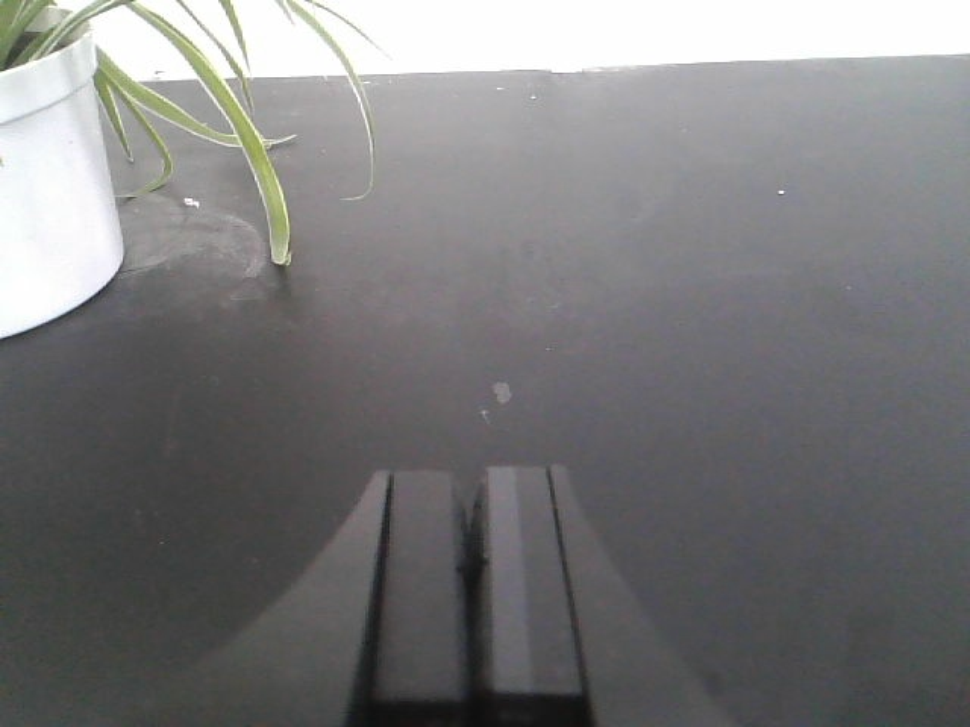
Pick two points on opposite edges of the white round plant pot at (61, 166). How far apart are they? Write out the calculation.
Physical span ≈ 13.6 cm
Edges: (61, 49), (61, 314)
Apparent span = 314 − 49 = 265 px
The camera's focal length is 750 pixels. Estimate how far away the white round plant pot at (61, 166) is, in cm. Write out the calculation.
Distance = focal length × physical span ÷ apparent span = 750 × 13.6 ÷ 265 = 38.5 cm
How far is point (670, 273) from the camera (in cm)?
41.9
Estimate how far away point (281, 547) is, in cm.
27.5
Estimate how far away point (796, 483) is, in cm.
29.0
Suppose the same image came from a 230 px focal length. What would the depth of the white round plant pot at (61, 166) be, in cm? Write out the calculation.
Distance = focal length × physical span ÷ apparent span = 230 × 13.6 ÷ 265 = 11.8 cm
